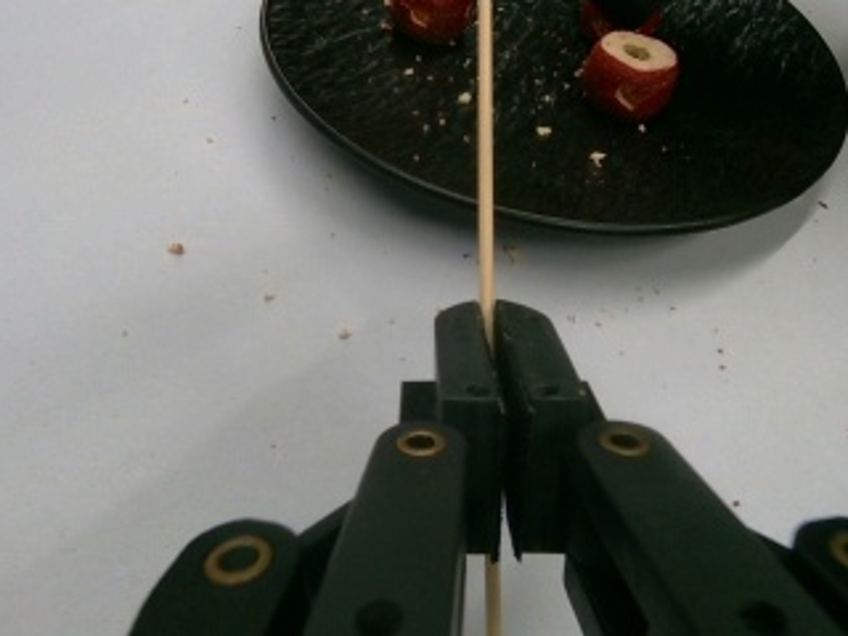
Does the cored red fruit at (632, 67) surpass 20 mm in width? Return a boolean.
true
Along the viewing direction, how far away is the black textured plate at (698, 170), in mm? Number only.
181
